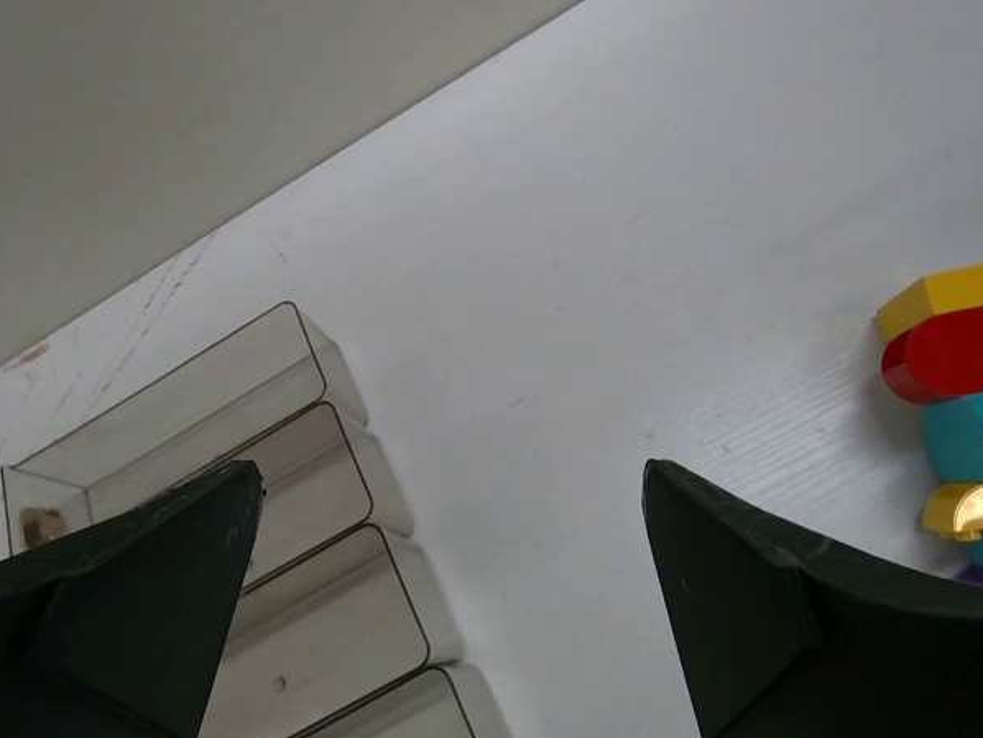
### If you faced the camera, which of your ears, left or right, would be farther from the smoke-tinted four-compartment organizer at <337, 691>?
left

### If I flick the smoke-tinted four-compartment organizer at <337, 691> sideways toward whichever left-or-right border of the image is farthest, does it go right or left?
right

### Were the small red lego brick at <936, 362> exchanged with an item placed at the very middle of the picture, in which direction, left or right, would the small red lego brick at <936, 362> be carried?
left

